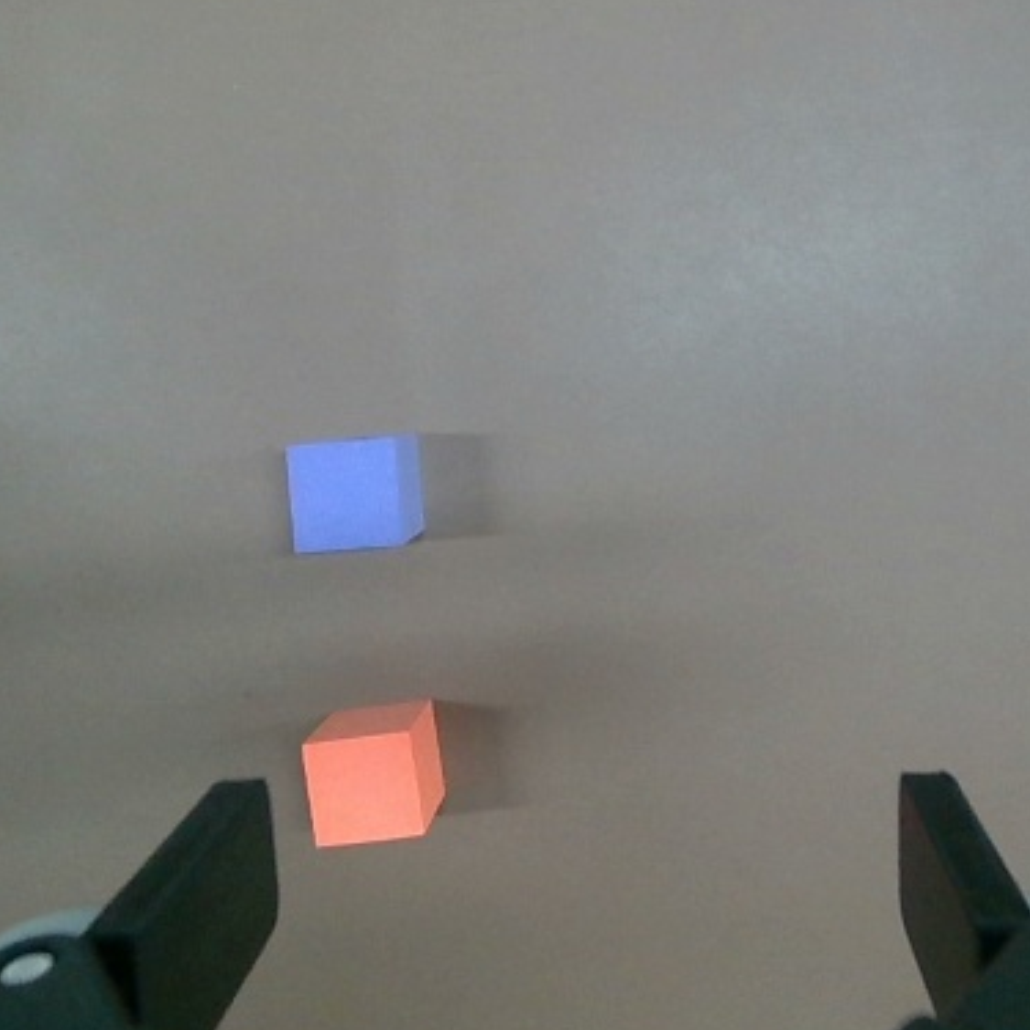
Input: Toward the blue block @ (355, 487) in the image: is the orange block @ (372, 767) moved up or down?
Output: up
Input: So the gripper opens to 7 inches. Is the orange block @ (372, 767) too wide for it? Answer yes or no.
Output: no
